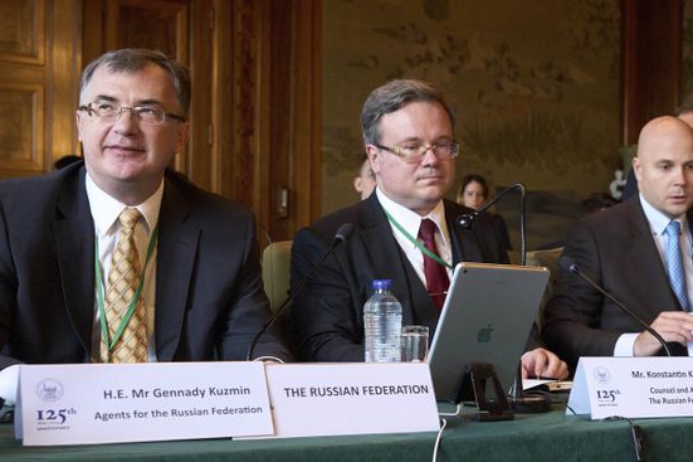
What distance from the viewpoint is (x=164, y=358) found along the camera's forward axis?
2568 mm

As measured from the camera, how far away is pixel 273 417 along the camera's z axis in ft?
5.76

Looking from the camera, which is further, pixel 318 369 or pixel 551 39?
pixel 551 39

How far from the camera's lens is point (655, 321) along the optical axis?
2.97 meters

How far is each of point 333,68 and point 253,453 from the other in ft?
20.0

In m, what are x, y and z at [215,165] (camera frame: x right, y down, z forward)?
(-0.80, -0.40, 7.08)

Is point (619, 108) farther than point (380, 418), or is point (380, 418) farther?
point (619, 108)

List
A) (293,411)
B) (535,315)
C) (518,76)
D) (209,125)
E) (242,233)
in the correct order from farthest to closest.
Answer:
1. (518,76)
2. (209,125)
3. (242,233)
4. (535,315)
5. (293,411)

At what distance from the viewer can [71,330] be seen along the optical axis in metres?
2.50

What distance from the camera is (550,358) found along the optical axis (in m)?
2.76

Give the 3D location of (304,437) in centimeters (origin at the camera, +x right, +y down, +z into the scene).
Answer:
(-6, 31, 177)

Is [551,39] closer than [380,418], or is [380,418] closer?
[380,418]

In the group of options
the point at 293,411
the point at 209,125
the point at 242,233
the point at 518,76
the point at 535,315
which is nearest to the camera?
the point at 293,411

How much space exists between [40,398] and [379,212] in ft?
5.45

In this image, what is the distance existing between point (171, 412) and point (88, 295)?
0.90 m

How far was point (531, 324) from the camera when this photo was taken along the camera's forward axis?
7.23 feet

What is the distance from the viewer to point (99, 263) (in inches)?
102

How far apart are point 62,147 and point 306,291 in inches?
151

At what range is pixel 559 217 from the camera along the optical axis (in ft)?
28.3

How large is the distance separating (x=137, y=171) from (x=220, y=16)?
469cm

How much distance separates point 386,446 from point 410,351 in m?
0.63

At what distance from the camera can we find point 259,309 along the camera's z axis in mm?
2730

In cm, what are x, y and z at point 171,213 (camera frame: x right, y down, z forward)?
(-41, -4, 272)
